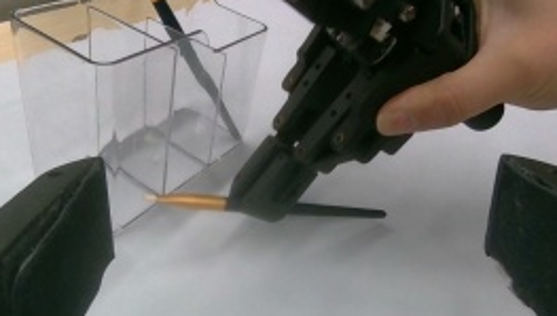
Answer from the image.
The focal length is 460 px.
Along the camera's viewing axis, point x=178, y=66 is 0.21 metres out.
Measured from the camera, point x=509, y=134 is 0.41 metres away.
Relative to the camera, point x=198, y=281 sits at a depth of 0.23 metres.
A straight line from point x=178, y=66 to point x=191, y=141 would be 0.06 metres long.
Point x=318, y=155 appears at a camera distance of 0.21 metres.
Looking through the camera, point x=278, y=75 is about 0.41 metres away.
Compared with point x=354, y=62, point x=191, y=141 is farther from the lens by 0.03 metres.
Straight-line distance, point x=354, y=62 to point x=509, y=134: 0.25 metres.
